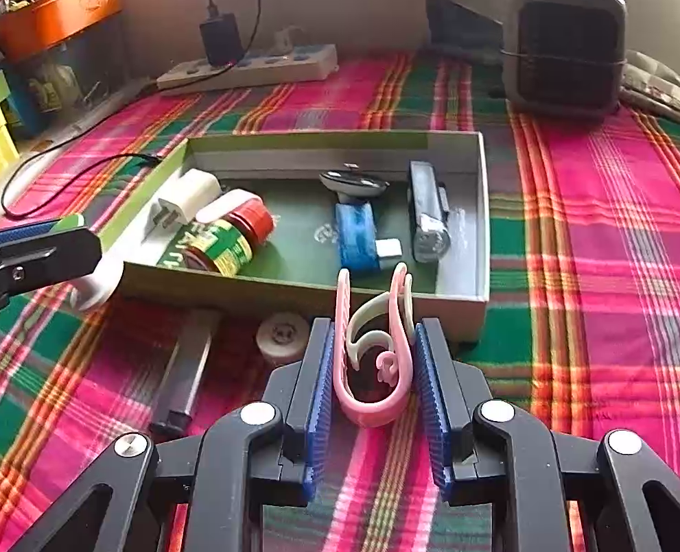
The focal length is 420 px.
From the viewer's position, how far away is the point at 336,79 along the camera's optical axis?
474 mm

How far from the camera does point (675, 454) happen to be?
137mm

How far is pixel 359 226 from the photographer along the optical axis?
249mm

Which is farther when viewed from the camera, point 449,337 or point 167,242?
point 167,242

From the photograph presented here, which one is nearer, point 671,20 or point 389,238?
point 389,238

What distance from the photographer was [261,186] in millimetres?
323

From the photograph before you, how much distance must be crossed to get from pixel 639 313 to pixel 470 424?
18.3cm

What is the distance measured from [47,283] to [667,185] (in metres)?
0.402

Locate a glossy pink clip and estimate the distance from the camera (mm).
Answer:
(372, 349), 126 mm

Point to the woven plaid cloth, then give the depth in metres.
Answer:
(649, 315), 0.190 metres

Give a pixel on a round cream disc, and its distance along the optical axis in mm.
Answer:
(283, 337), 202 mm

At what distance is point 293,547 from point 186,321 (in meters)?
0.136

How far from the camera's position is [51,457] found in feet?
0.597

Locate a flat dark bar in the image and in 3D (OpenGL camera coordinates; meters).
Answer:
(186,373), at (-0.079, -0.052, -0.205)

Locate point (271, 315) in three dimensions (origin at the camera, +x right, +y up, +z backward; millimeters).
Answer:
(-37, -21, -224)

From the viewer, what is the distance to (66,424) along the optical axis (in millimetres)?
198

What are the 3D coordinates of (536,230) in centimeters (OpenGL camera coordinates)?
(12.6, 2.8, -25.1)

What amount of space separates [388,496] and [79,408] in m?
0.177

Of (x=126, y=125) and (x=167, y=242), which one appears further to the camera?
(x=126, y=125)

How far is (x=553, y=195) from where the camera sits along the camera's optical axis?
0.269 metres

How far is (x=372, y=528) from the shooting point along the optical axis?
0.151 m
